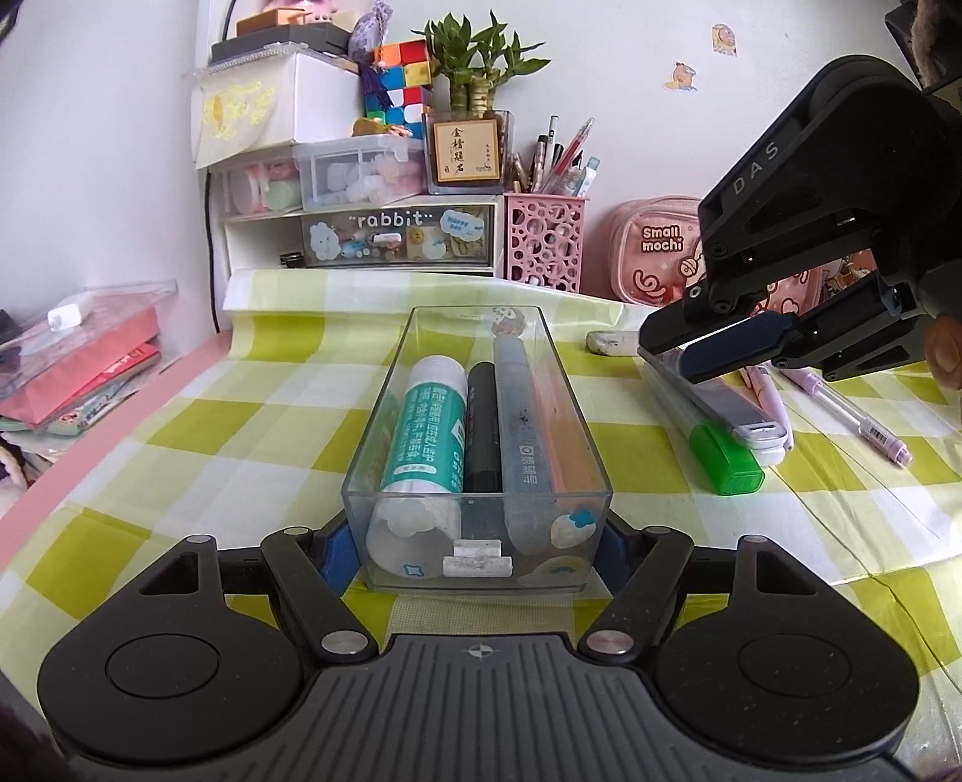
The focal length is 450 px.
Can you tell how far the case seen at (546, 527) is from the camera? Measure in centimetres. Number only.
11.4
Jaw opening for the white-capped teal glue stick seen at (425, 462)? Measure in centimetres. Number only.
2.5
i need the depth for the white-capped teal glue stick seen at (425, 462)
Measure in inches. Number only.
5.5
